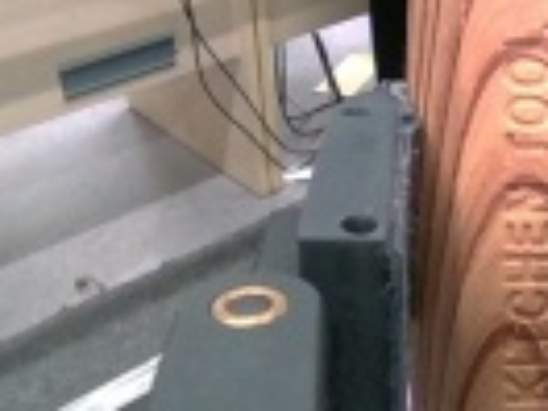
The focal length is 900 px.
Prompt: distance from camera to the point at (516, 197), in m?
Response: 0.09

Prompt: What's the distance between the point at (516, 197) and the point at (85, 263), in m?
Response: 1.69

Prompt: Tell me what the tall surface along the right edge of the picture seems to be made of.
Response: It seems to be made of wood, or something with a wood-grain look.

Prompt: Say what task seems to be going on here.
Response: The gripper seems to be holding or approaching a wooden-looking item with lettering on it.

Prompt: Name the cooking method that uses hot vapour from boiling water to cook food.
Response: steaming

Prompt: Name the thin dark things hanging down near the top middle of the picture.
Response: cables

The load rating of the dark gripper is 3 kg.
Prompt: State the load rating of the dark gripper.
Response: 3 kg

